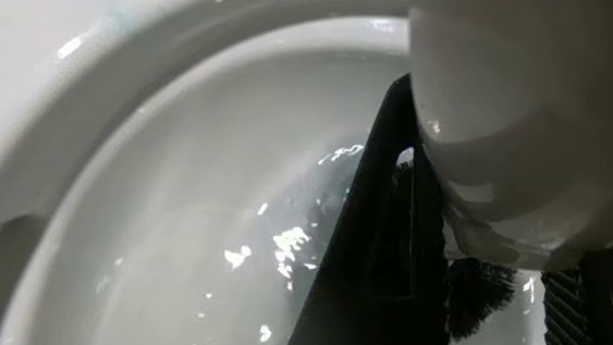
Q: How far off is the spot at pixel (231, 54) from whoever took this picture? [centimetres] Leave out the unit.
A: 29.4
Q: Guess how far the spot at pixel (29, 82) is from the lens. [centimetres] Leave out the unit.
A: 23.9
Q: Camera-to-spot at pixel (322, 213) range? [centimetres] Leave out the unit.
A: 40.0
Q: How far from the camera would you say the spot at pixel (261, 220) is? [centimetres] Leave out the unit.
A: 37.5
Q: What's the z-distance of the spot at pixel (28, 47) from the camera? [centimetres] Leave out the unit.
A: 24.0
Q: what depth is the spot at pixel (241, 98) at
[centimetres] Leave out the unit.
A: 31.7
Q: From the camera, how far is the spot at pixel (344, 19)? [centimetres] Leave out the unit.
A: 29.2
